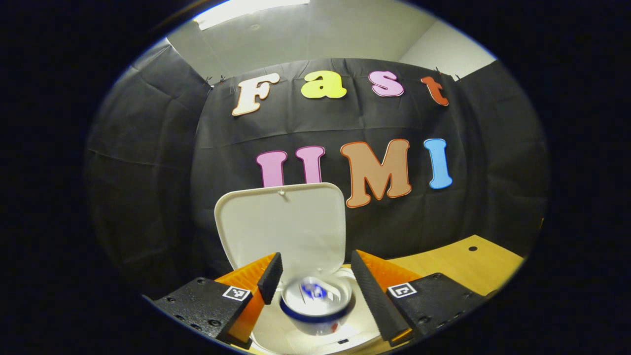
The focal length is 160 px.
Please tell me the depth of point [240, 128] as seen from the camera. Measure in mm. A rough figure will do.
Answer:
670
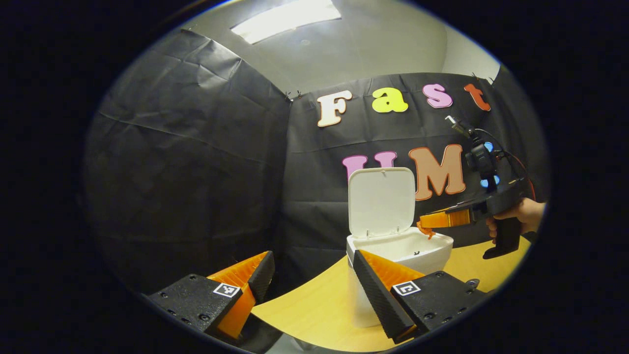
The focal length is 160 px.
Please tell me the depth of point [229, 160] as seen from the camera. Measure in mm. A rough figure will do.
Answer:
539
